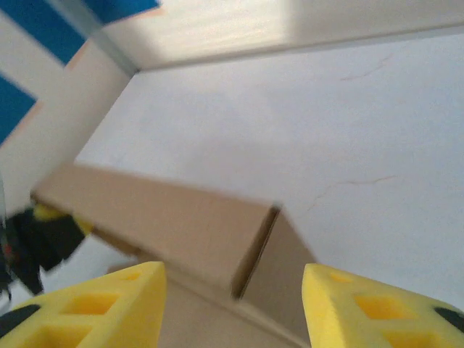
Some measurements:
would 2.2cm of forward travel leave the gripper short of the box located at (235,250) yep
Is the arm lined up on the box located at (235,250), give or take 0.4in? nope
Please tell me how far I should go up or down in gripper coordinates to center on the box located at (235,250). 2.4cm down
